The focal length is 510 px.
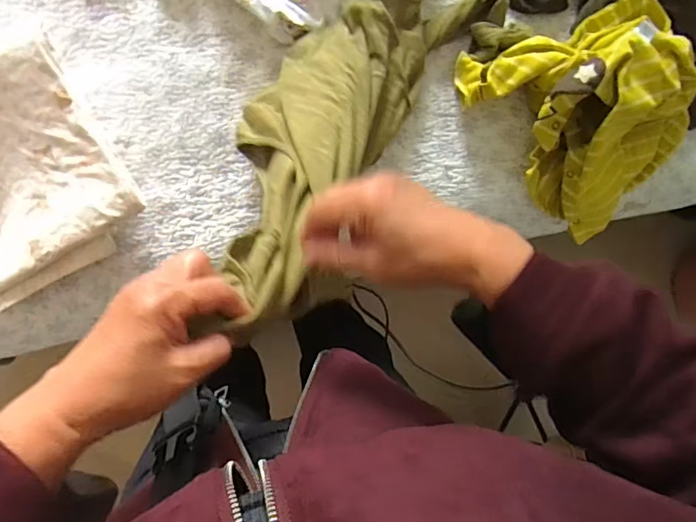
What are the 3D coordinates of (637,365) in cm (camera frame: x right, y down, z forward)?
(16.5, 5.8, 28.7)

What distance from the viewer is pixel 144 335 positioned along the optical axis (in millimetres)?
294

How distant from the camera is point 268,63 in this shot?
60.8 centimetres

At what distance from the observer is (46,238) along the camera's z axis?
0.549m

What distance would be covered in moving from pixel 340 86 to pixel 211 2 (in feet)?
0.618

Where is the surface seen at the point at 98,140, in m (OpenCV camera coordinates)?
(-0.257, -0.126, 0.540)

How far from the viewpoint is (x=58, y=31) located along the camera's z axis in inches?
22.42

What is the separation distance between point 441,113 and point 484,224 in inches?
14.35

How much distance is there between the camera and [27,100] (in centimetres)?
53.0

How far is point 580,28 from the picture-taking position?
0.627 meters

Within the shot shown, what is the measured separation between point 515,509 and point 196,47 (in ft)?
1.865

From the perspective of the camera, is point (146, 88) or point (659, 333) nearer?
point (659, 333)

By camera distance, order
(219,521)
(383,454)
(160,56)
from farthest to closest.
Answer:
(160,56) → (383,454) → (219,521)

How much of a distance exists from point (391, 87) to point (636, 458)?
1.513 ft

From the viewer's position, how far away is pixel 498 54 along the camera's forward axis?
615 millimetres

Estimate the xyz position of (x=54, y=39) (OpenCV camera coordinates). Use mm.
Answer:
(-321, -245, 569)

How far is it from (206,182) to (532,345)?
1.419 ft

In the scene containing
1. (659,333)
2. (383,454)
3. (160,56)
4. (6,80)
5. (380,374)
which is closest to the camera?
(383,454)

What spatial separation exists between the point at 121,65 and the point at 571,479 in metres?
0.592

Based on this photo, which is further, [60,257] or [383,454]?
[60,257]

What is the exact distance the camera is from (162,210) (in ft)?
1.997

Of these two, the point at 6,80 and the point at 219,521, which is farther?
the point at 6,80

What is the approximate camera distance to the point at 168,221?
611 mm
